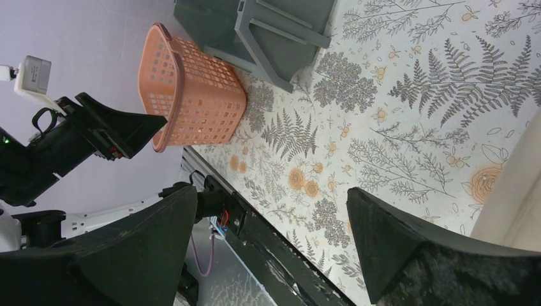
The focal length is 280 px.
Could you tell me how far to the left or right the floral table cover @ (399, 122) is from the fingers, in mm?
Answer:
I'd say 166 mm to the right.
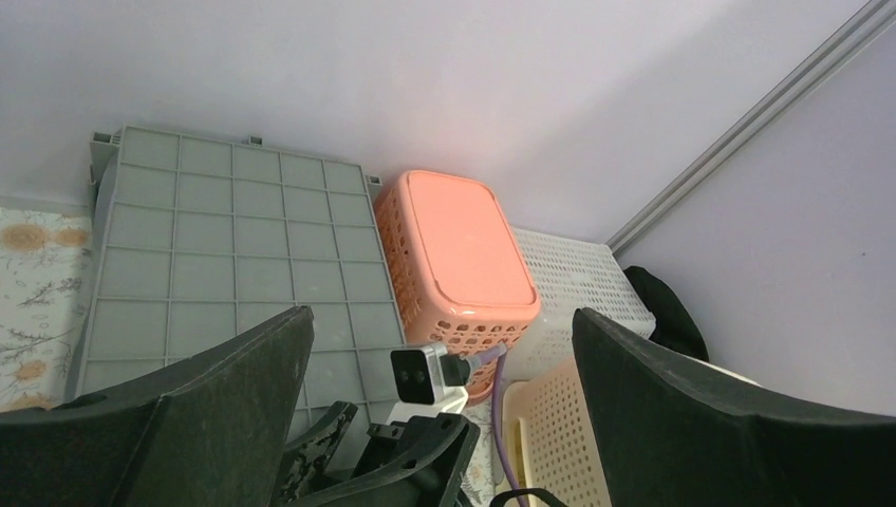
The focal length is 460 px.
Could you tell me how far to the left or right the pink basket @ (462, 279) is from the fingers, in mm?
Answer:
I'd say 15 mm to the right.
